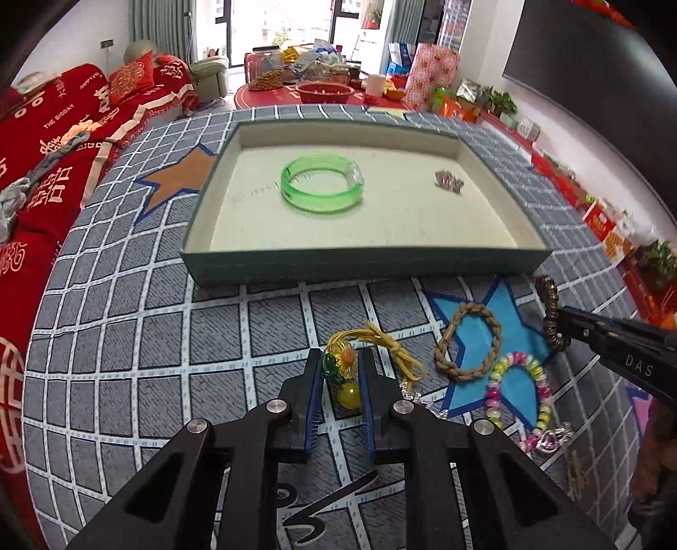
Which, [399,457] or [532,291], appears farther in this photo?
[532,291]

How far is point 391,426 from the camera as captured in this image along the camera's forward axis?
0.071 meters

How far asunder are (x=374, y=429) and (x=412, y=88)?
105.87 inches

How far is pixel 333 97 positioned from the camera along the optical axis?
59.5 centimetres

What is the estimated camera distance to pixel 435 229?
0.689 feet

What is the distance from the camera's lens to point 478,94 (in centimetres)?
169.9

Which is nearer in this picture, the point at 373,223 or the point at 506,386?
the point at 506,386

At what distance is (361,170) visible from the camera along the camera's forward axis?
0.816ft

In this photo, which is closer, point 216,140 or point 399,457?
point 399,457

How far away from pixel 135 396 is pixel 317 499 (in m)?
0.120

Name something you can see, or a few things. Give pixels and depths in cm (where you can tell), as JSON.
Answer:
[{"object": "red sofa", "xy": [50, 139]}, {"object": "green-sided tray", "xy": [364, 265], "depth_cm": 15.9}, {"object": "small sparkly ornament", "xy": [450, 181], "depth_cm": 25.0}, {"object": "pastel bead bracelet", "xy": [522, 393]}, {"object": "brown coiled spiral band", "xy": [550, 314]}, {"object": "braided tan bracelet", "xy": [468, 339]}]

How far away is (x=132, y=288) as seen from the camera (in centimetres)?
15.0

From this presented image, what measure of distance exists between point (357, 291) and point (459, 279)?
0.270 ft

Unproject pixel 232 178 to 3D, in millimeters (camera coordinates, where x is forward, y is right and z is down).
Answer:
(227, -108, -110)

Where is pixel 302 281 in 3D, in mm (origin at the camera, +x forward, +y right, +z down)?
(167, -25, -5)

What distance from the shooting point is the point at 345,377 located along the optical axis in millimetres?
114

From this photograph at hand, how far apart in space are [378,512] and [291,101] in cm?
99.5

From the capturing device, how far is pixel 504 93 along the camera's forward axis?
1474mm
